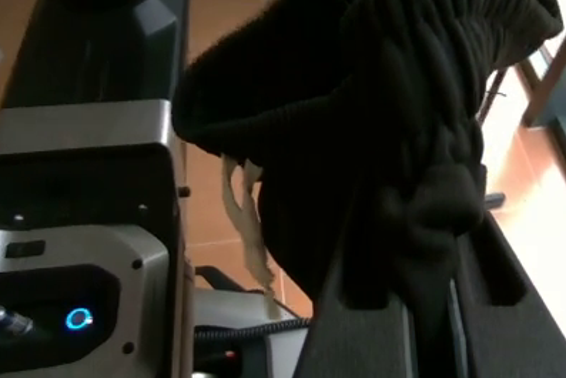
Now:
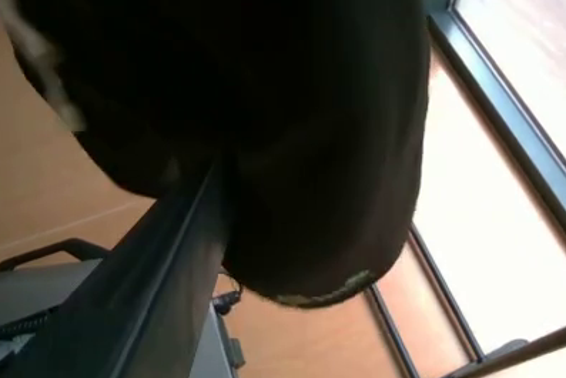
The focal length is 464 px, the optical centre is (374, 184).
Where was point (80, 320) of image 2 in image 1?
on the gripper
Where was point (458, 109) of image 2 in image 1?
out of view
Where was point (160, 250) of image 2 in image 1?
on the gripper
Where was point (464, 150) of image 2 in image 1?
out of view
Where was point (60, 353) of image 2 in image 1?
on the gripper
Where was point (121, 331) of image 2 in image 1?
on the gripper
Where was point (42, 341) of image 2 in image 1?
on the gripper
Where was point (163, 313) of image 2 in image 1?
on the gripper
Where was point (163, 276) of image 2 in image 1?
on the gripper
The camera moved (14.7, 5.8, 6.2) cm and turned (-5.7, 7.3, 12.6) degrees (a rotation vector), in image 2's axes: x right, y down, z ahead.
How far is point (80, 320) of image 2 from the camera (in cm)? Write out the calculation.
In image 1: it moves with the camera, so can't triangulate
Depth by eye ≈ 9.1 cm
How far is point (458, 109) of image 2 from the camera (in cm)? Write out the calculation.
In image 1: out of view, so can't triangulate
Depth by eye ≈ 140.9 cm
